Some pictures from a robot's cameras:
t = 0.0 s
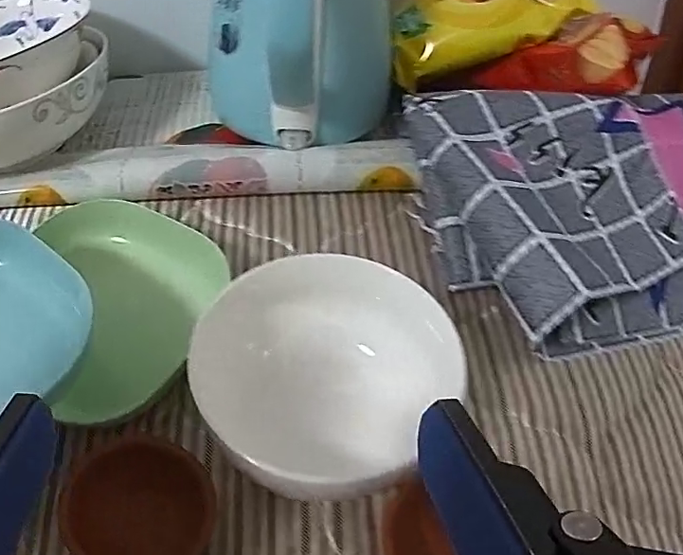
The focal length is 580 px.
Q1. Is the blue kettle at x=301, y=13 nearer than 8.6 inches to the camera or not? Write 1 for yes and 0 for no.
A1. 0

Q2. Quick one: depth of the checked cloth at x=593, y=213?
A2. 14.2 inches

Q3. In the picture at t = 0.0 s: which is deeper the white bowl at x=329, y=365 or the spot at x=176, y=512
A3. the white bowl at x=329, y=365

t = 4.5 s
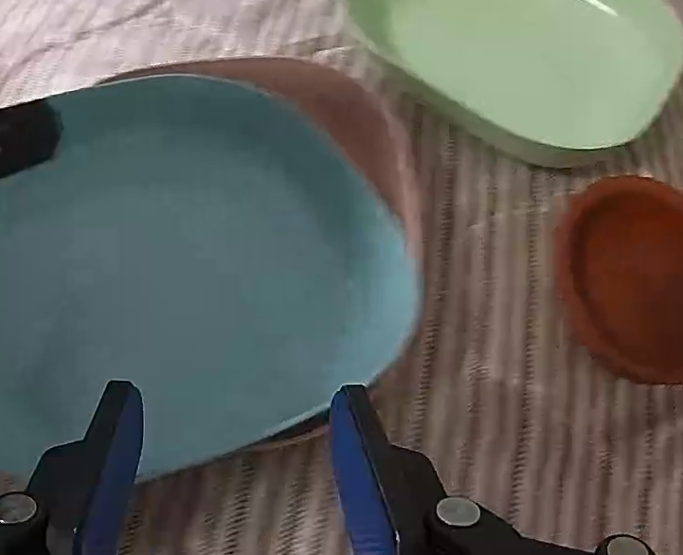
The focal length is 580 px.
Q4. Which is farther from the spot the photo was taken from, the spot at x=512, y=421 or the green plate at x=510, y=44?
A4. the green plate at x=510, y=44

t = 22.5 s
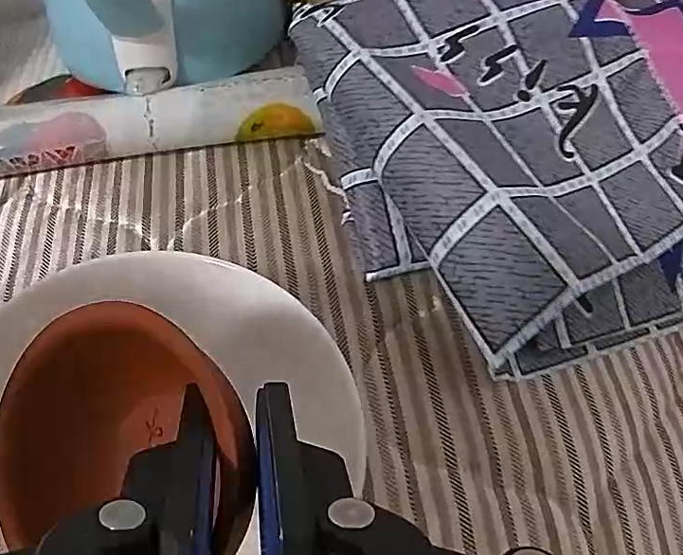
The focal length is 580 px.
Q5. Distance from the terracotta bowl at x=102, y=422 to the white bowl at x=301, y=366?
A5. 2.4 inches

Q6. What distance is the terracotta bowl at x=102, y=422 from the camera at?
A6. 4.9 inches

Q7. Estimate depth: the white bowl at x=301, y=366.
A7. 6.5 inches

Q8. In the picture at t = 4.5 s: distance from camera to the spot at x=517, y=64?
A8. 9.6 inches

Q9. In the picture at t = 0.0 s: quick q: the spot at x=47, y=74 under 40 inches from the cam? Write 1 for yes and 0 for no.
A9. 1

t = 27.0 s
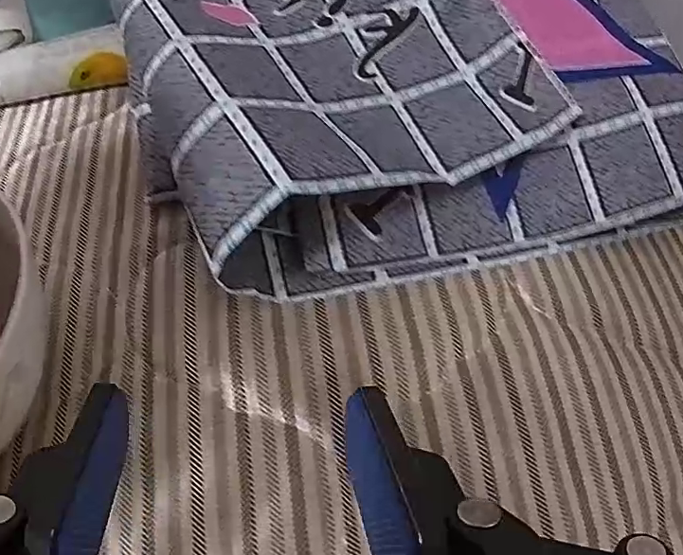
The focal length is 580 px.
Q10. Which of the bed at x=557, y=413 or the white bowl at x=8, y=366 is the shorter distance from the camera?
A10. the white bowl

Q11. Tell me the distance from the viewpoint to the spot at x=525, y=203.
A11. 9.3 inches

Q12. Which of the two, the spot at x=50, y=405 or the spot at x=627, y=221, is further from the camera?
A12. the spot at x=627, y=221

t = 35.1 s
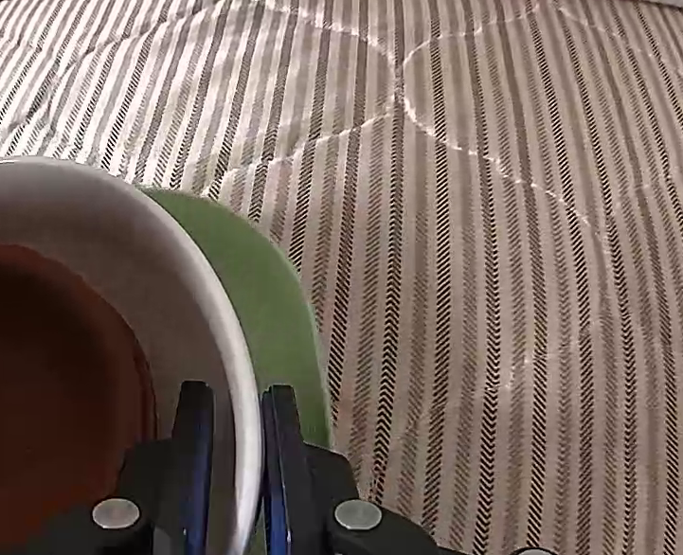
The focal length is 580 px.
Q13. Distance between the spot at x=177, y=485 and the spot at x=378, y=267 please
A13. 4.5 inches

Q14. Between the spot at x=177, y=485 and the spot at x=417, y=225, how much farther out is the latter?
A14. 4.3 inches

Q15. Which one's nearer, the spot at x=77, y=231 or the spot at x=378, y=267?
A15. the spot at x=77, y=231

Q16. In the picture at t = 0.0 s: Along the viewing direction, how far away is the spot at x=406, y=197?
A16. 16.3 inches

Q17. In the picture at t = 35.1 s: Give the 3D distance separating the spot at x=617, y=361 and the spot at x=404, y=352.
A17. 2.7 inches

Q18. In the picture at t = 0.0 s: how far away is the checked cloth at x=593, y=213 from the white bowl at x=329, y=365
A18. 8.0 inches

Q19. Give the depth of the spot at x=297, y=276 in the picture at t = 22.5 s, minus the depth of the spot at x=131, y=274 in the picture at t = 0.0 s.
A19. -4.0 inches

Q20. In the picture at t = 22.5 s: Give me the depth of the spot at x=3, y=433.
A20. 4.3 inches

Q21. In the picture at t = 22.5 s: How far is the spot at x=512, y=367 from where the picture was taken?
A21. 8.7 inches

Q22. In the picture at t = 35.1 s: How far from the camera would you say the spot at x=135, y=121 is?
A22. 8.5 inches

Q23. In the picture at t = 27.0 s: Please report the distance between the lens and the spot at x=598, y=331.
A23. 8.6 inches

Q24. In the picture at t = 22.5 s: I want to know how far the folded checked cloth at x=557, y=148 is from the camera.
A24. 9.6 inches

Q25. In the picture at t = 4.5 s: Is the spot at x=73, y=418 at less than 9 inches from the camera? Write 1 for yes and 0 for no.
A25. 1

